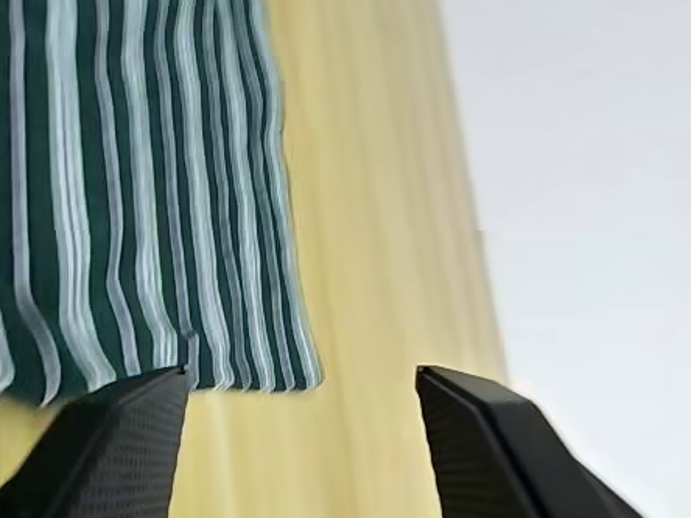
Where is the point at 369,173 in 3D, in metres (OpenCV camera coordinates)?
(0.021, -0.076, 0.452)

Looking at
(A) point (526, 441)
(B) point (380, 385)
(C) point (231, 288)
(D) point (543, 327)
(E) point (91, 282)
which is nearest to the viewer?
(A) point (526, 441)

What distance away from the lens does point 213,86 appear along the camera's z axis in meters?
0.279

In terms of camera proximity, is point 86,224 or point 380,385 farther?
point 380,385

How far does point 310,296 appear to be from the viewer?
0.996 feet

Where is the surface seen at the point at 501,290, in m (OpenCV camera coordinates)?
(0.228, 0.048, 0.717)

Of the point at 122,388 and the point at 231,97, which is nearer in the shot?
the point at 122,388

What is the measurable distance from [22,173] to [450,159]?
619 mm

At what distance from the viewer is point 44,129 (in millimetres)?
172

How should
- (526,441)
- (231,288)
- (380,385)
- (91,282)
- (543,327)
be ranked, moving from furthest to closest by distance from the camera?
(543,327)
(380,385)
(231,288)
(91,282)
(526,441)

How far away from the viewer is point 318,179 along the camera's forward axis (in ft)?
1.175

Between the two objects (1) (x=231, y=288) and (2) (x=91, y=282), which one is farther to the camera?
(1) (x=231, y=288)

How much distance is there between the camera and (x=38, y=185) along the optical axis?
0.163 m

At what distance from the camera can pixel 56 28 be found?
0.626 ft

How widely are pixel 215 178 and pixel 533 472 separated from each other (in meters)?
0.226

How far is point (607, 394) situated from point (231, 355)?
0.567m

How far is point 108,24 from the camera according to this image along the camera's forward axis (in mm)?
217

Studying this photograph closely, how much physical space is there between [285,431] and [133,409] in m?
0.186

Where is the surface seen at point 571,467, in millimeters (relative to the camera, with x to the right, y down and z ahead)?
(29, 27, 61)

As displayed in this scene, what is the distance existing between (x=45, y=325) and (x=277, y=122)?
0.219 metres

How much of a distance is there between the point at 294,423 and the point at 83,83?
0.616 ft

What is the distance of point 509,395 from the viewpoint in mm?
75

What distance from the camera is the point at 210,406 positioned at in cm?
20.2
